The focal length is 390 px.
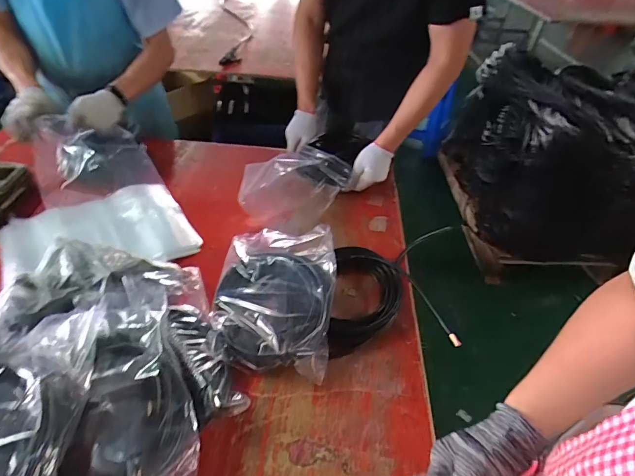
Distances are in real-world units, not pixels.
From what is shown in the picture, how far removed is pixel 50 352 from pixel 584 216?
159.7 cm

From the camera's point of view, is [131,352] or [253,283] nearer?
[131,352]

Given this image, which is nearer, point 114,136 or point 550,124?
point 114,136

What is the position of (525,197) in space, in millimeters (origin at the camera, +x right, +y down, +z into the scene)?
(782, -151, 1486)

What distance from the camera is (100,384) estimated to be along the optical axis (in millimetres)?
539

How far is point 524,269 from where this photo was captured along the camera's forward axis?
5.311ft

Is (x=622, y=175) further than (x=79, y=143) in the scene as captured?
Yes

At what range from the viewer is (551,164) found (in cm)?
138.8

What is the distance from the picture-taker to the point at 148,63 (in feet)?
3.478

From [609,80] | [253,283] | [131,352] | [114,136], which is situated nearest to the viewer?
[131,352]

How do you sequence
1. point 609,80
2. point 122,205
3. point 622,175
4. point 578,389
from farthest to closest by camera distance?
point 609,80 → point 622,175 → point 122,205 → point 578,389

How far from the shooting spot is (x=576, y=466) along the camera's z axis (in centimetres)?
27.1

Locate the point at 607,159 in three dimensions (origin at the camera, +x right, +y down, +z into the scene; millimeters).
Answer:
(952, -257, 1302)

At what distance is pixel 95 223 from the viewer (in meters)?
0.848

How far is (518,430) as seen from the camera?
0.371 meters

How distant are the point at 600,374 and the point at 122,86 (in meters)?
1.229

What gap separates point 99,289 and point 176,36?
141.8 centimetres

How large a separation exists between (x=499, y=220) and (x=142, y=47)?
4.671 feet

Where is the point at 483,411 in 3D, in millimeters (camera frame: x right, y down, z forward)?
(559, 587, 1336)

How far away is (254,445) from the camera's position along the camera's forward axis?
0.585 metres

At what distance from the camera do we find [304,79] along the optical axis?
3.812ft

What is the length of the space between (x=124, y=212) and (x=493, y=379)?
1406 mm

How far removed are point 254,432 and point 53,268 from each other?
1.511 feet
